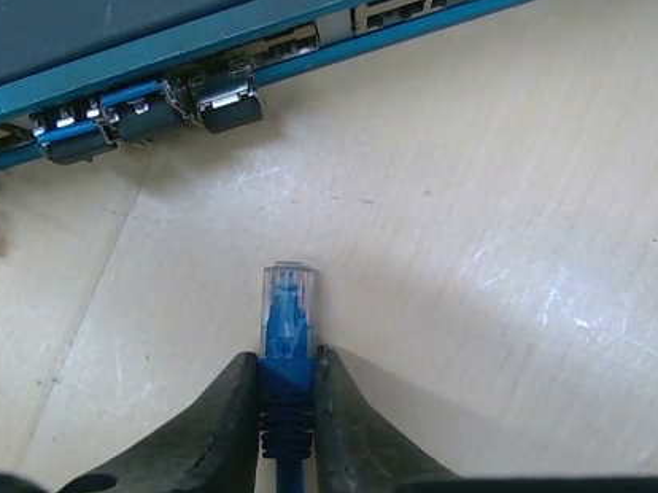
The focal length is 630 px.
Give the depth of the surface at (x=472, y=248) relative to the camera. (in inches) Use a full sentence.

Seen from the camera, the surface at (x=472, y=248) lies at a depth of 6.0 inches.

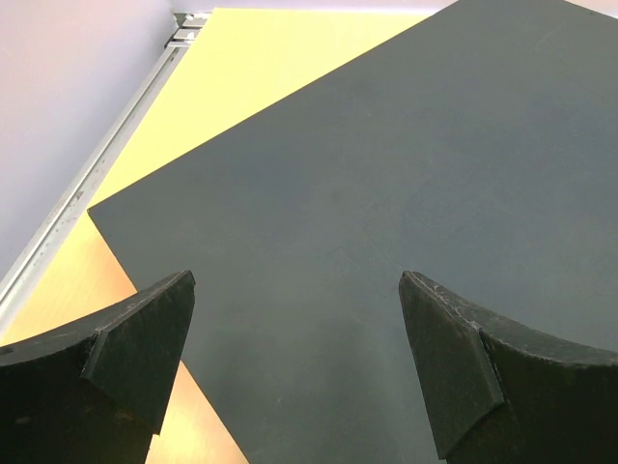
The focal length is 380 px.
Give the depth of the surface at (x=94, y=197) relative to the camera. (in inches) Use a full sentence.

Seen from the camera, the surface at (x=94, y=197) lies at a depth of 11.9 inches.

